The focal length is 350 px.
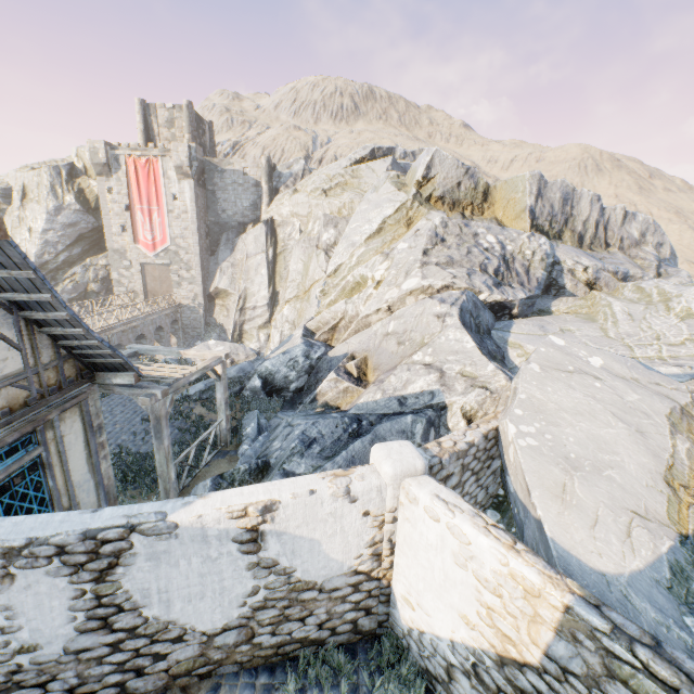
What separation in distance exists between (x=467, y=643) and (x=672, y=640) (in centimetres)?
214

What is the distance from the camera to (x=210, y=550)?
456cm

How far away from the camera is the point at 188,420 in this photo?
1233 centimetres

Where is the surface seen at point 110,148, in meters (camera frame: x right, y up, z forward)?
(-21.70, 18.22, 31.78)

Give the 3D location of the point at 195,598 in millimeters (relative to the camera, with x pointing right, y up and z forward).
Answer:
(-2047, -3397, 4695)

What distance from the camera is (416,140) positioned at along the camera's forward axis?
261 feet

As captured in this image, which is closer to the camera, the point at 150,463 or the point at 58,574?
the point at 58,574

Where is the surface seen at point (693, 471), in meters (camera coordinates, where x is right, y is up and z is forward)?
(5.11, -1.83, 5.12)

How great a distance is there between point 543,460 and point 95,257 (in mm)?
43125

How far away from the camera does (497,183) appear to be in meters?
23.2

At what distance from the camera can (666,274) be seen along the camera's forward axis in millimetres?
20438

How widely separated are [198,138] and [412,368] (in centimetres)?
4120

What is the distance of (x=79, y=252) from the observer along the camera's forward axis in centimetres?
3519

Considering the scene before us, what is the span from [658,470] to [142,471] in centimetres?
1142

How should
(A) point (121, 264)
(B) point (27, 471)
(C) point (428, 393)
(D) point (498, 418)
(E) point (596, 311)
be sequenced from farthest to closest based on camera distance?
(A) point (121, 264), (E) point (596, 311), (C) point (428, 393), (D) point (498, 418), (B) point (27, 471)

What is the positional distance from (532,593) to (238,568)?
3.64 metres

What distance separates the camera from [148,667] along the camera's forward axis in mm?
4781

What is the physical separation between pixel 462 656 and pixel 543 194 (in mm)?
23625

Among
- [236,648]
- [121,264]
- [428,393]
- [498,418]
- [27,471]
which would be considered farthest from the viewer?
[121,264]

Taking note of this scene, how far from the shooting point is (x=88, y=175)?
35.6 m

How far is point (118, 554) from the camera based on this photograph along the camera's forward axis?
4199 mm

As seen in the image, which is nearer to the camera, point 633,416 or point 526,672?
point 526,672
